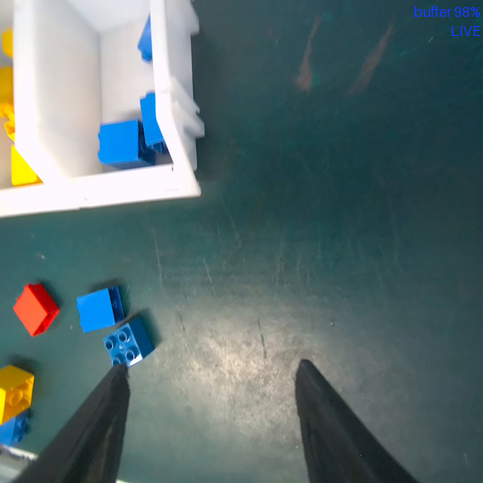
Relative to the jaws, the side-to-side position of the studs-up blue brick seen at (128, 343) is 2.5 inches left.
